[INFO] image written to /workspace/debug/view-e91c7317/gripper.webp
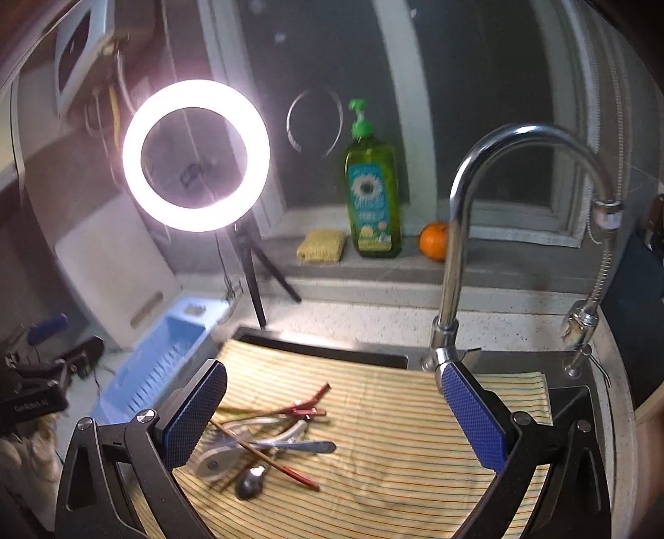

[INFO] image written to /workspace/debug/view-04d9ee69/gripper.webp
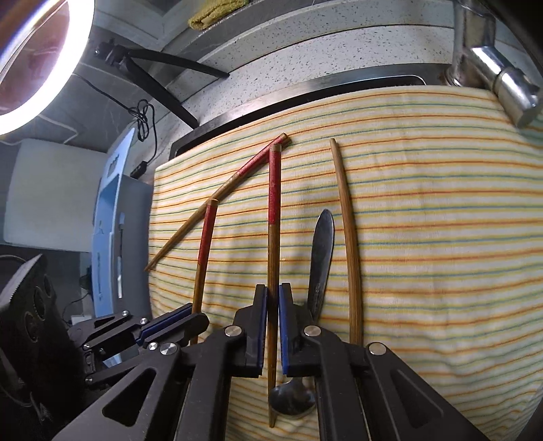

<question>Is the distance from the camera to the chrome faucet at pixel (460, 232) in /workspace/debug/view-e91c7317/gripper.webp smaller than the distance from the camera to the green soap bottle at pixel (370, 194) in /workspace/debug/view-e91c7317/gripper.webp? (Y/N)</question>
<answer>Y</answer>
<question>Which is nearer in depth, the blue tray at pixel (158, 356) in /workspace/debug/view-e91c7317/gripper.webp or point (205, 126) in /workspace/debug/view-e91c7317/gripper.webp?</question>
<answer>Point (205, 126) in /workspace/debug/view-e91c7317/gripper.webp</answer>
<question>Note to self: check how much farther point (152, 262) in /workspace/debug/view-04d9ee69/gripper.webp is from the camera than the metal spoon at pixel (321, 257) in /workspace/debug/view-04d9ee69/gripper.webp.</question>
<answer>9.1 centimetres</answer>
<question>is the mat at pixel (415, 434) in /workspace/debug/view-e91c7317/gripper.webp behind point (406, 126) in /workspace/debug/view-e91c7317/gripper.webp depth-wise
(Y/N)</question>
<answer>N</answer>
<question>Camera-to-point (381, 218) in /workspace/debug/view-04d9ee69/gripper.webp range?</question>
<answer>10.5 centimetres</answer>
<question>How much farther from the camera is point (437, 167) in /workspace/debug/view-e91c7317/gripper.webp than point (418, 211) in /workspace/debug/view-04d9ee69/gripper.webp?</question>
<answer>33.6 centimetres</answer>
